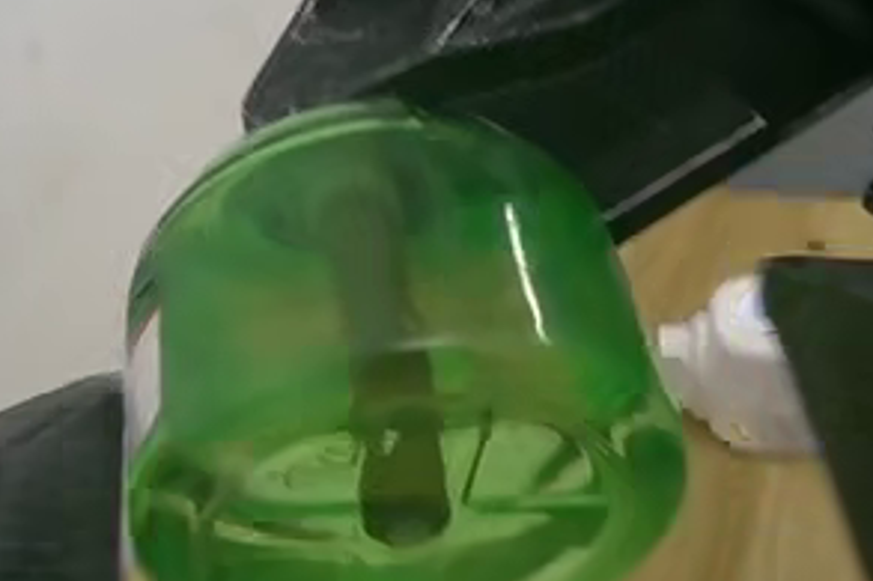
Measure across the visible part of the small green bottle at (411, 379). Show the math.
Actual size ~ 4.2 cm
Opposite edges: (126, 379), (656, 379)
Size in the image = 656 - 126 = 530 px
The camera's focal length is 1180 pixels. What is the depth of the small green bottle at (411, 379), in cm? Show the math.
Depth = focal length * actual size / size in the image = 1180 * 4.2 / 530 = 9.4 cm
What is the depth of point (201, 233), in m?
0.097
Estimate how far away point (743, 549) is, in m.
0.359
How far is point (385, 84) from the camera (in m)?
0.096
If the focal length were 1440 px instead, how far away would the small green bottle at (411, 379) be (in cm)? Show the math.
Depth = focal length * actual size / size in the image = 1440 * 4.2 / 530 = 11.4 cm
